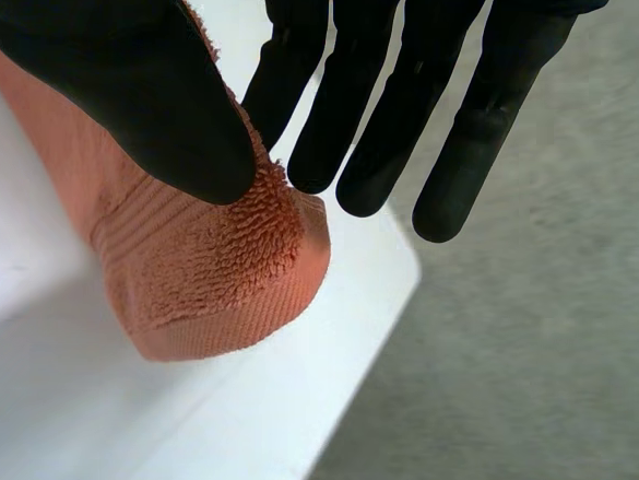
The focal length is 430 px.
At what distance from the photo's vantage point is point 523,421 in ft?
2.734

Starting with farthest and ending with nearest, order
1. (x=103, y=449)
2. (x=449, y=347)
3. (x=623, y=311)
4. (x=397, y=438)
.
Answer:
(x=397, y=438) → (x=449, y=347) → (x=623, y=311) → (x=103, y=449)

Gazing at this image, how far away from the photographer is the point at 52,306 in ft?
0.976

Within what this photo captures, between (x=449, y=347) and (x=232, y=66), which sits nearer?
(x=232, y=66)

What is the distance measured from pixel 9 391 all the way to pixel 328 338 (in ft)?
1.059

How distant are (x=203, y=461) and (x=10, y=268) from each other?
0.206 m

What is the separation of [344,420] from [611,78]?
88.1 centimetres

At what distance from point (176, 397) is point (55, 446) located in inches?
3.62

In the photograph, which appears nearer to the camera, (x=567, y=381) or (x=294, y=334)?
(x=294, y=334)

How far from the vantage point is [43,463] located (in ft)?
0.861

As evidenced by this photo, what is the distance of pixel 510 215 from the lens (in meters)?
0.697

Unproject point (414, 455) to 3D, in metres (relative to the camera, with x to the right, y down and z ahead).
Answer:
(0.216, 0.491, 0.998)

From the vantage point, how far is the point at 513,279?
0.735 metres

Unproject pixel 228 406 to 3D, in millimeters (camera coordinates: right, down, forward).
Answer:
(-80, 146, 379)

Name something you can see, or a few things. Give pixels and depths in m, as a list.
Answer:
- white table (125, 408): 0.312 m

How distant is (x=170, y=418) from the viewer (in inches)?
13.20

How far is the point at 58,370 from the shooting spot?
0.941 ft

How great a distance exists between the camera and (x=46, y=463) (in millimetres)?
264
